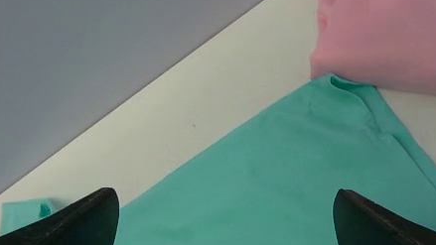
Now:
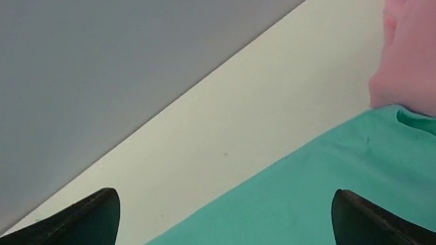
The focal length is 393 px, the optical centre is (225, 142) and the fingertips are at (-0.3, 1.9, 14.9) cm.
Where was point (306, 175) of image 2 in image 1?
[262, 134]
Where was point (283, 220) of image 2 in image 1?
[245, 172]
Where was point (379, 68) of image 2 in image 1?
[317, 47]
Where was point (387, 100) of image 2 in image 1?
[323, 69]
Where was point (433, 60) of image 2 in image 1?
[354, 38]
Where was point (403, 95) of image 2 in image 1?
[335, 65]
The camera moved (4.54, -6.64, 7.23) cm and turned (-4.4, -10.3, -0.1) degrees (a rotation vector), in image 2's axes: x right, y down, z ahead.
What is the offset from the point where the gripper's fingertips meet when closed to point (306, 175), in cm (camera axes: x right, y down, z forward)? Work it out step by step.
In image 1: (262, 134)
Lens distortion: small
Without the rotation = (262, 134) rotated by (4.4, 10.3, 0.1) degrees = (336, 103)
Disparity in y = 103 - 175 = -72 px
Pixels from centre = 103 - 142 = -39 px
Depth = (focal length * move down - pixels from centre * move ahead) / disparity = (393 * (-6.64) - (-39) * 7.23) / (-72) = (-2609.52 - (-281.97)) / (-72) = -2327.55 / (-72) = 32.3 cm
Right of the camera = (x - centre x) * depth / focal length = (306 - 225) * 32.3 / 393 = 6.7 cm
Down from the camera = (y - centre y) * depth / focal length = (175 - 142) * 32.3 / 393 = 2.7 cm
Offset = (right, down, depth) - fingertips = (6.7, 2.7, 32.3) - (-0.3, 1.9, 14.9) = (7.0, 0.8, 17.4) cm
Would the fingertips close on that exact spot? no
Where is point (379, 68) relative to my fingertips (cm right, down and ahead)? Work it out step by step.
In image 1: (317, 47)
Lens distortion: small
Without the rotation = (317, 47) rotated by (4.4, 10.3, 0.1) degrees = (399, 7)
Disparity in y = 7 - 68 = -61 px
Pixels from centre = 7 - 142 = -135 px
Depth = (focal length * move down - pixels from centre * move ahead) / disparity = (393 * (-6.64) - (-135) * 7.23) / (-61) = (-2609.52 - (-976.05)) / (-61) = -1633.47 / (-61) = 26.8 cm
Right of the camera = (x - centre x) * depth / focal length = (379 - 225) * 26.8 / 393 = 10.5 cm
Down from the camera = (y - centre y) * depth / focal length = (68 - 142) * 26.8 / 393 = -5.0 cm
Offset = (right, down, depth) - fingertips = (10.5, -5.0, 26.8) - (-0.3, 1.9, 14.9) = (10.8, -6.9, 11.9) cm
Would the fingertips close on that exact spot? no
